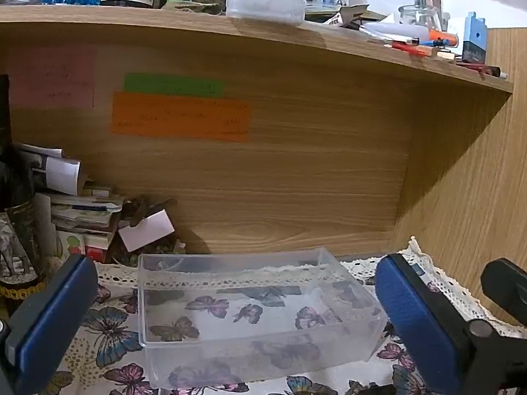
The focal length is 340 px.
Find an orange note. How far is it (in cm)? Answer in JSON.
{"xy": [138, 113], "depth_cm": 46.6}
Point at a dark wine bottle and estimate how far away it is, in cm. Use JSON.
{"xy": [1, 174], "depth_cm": 27.5}
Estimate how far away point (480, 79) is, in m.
0.324
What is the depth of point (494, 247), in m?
0.364
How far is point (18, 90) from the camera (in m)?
0.413
